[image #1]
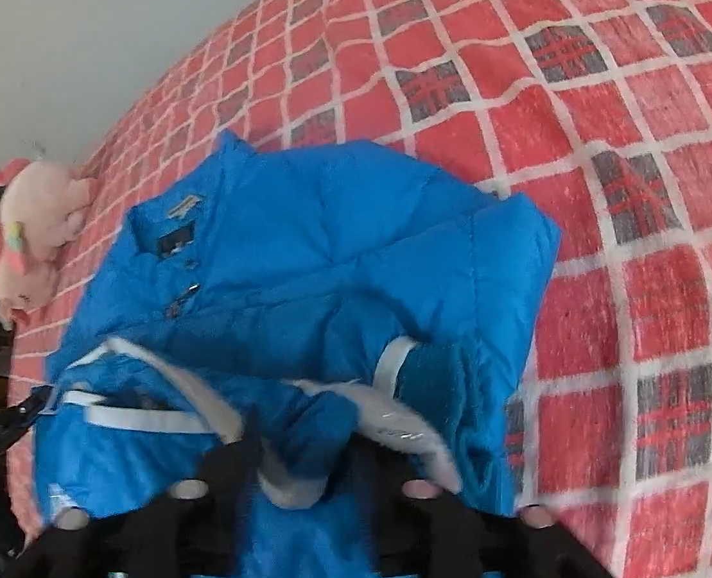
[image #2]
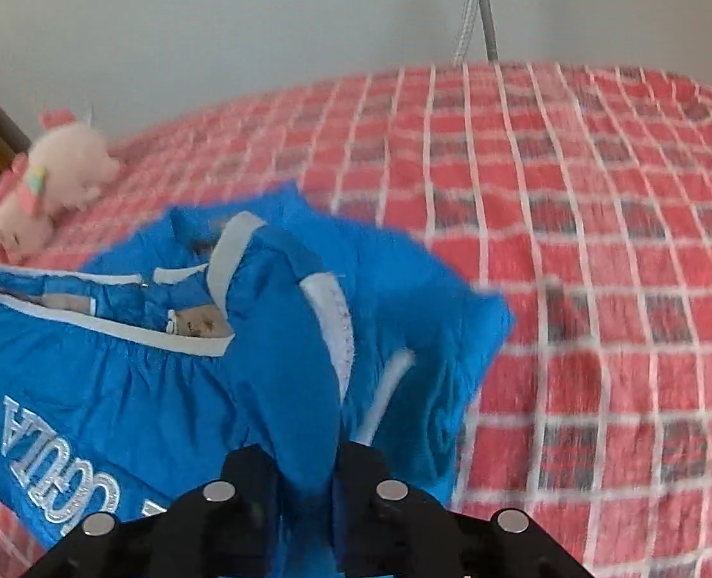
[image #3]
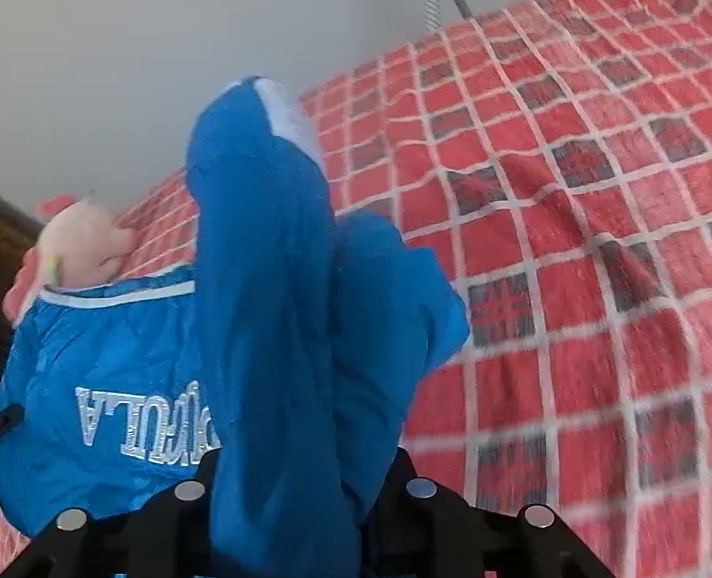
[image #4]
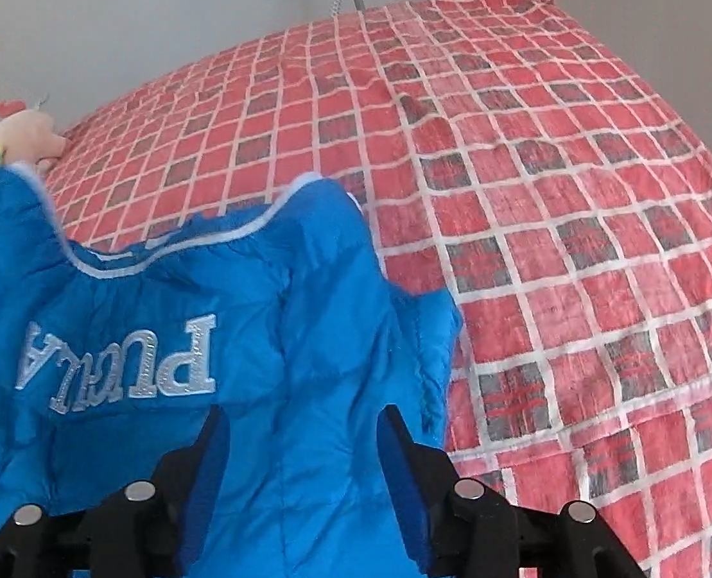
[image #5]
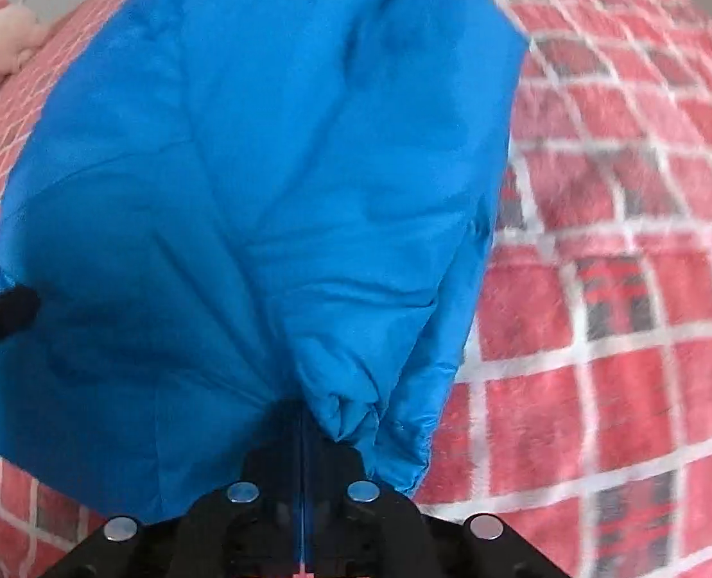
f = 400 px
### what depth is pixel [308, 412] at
approximately 11 cm

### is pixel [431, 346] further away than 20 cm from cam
no

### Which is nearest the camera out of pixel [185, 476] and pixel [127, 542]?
pixel [127, 542]

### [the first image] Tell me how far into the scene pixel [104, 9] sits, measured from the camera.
approximately 59 cm

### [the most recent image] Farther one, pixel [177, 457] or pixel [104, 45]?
pixel [104, 45]

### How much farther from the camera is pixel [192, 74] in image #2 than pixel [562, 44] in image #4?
52 cm

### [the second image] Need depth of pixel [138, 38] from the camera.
approximately 84 cm

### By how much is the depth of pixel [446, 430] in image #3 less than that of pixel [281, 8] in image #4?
66 cm

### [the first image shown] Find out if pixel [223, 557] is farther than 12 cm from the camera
no

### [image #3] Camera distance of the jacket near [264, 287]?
approximately 7 cm

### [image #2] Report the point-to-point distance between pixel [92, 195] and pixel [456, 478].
approximately 69 cm

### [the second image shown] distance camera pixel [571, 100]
approximately 39 cm

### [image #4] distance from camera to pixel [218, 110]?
approximately 48 cm

